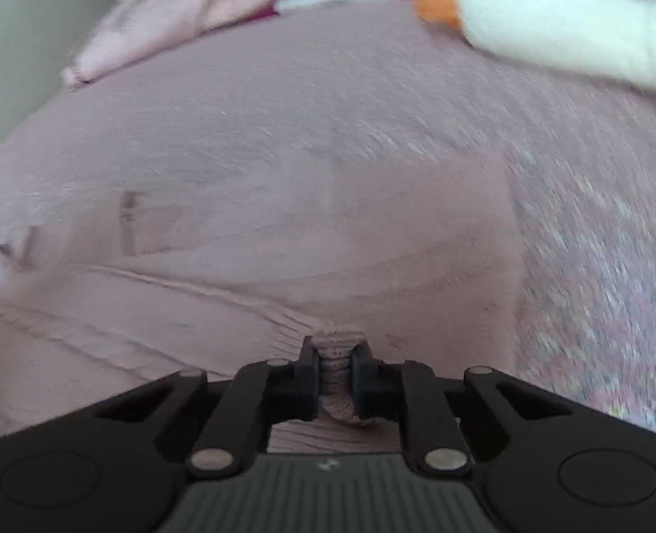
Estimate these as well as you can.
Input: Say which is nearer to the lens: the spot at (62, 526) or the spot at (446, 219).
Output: The spot at (62, 526).
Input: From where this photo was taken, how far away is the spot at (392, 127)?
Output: 30.0 centimeters.
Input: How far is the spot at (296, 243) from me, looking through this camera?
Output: 23.0 centimeters.
